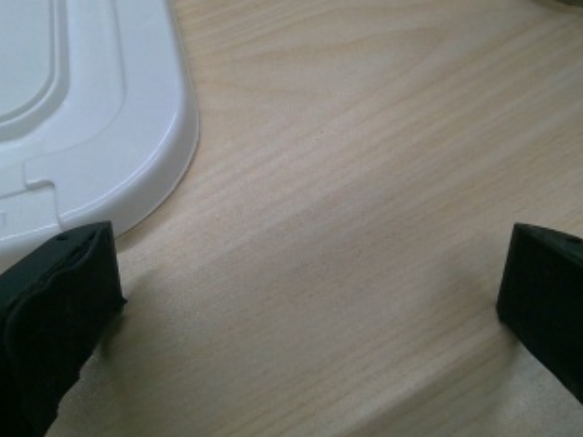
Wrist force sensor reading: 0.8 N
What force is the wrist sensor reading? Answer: 0.8 N
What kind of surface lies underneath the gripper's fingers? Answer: A light surface with a wood-grain pattern lies beneath the gripper's fingers.
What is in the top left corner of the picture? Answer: It is a smooth white plastic object with a rounded corner, which looks like a lid.
How far is pixel x=536, y=28 from the white lid at pixel x=31, y=117 in millimeters? Spell it out. Answer: One hundred seventy-one millimetres.
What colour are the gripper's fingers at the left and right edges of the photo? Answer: The gripper's fingers are black.
Checking: how far is pixel x=110, y=91 from my camera right now in millimeters? Spell it out. Answer: One hundred fifteen millimetres.
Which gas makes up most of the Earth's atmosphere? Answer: Nitrogen makes up most of the Earth's atmosphere.
